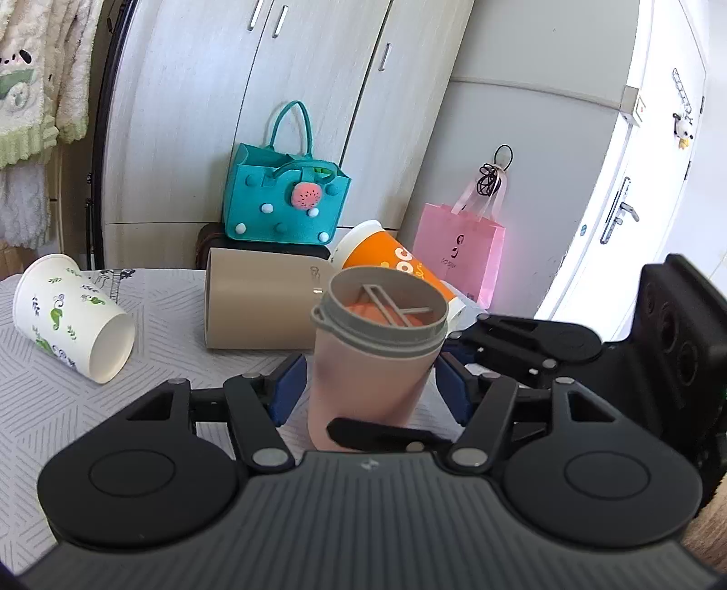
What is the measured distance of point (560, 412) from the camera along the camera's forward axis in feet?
0.235

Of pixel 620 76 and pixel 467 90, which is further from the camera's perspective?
pixel 467 90

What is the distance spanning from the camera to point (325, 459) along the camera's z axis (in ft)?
0.183

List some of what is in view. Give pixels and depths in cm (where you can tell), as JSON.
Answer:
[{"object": "orange cup", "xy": [400, 268]}, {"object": "grey patterned cloth", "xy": [68, 409]}, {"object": "teal bag", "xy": [286, 200], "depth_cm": 77.2}, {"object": "beige cup", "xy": [264, 304], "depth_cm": 22.4}, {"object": "white leaf-print paper cup", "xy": [73, 318]}]

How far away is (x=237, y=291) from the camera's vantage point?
214mm

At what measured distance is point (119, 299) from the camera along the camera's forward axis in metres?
0.239

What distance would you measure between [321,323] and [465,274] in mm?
882

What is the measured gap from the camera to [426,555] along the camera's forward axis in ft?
0.112

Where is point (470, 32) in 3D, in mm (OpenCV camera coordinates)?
(394, -949, 998)

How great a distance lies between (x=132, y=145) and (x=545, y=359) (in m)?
0.912

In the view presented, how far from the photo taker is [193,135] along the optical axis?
728 millimetres

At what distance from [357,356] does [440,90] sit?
1.212 m

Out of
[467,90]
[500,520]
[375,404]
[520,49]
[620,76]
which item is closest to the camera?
[500,520]

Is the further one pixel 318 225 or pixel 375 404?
pixel 318 225

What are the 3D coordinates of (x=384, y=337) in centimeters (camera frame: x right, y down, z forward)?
(0.7, 2.3, 13.8)

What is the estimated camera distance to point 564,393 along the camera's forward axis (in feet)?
0.280

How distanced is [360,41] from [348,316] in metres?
0.998

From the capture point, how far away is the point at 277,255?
25.2cm
